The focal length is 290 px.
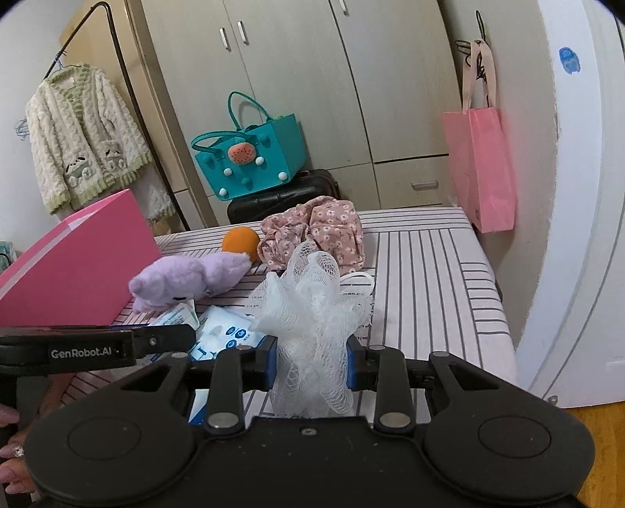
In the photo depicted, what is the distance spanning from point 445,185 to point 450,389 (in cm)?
106.0

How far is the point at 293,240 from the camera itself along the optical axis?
9.28 inches

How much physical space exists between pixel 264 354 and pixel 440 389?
6.1 centimetres

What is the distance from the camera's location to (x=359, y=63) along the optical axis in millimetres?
756

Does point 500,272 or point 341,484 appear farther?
point 500,272

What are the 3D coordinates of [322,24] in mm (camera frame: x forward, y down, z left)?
(690, -799, -45)

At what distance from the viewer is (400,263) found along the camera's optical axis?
0.770 feet

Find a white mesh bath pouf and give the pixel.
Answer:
(313,309)

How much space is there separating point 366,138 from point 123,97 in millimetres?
1133

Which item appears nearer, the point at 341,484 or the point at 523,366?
the point at 341,484

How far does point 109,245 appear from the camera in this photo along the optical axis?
265 millimetres

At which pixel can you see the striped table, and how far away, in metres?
[430, 274], 0.216 metres

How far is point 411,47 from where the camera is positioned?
68.3 centimetres

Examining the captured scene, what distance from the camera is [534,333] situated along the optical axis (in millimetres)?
448

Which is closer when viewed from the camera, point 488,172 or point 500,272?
point 488,172

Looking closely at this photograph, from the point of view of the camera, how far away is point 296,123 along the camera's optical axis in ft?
2.94

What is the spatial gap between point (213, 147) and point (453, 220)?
2.571 feet

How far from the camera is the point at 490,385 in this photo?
6.5 centimetres

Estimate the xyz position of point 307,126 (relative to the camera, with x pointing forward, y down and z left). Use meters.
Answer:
(0.924, -0.506, 0.003)
